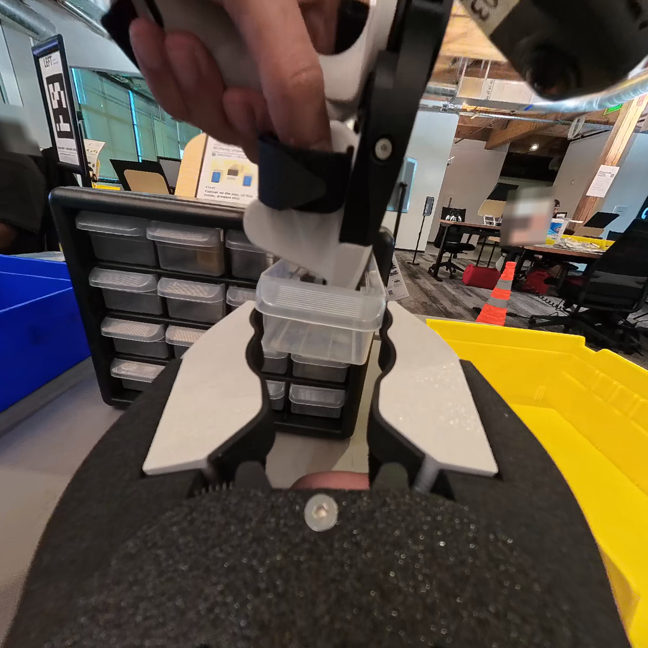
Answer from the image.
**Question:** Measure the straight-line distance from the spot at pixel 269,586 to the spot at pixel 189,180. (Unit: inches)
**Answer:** 21.6 inches

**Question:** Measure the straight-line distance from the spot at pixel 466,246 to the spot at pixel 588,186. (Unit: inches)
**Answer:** 84.9 inches

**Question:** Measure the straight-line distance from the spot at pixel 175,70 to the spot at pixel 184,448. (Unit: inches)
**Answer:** 5.5 inches

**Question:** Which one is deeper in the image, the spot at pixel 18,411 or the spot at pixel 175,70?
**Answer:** the spot at pixel 18,411

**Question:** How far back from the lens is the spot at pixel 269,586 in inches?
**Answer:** 1.6 inches

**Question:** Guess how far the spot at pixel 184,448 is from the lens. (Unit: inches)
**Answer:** 2.5 inches

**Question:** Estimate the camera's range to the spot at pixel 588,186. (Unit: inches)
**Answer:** 171.2 inches

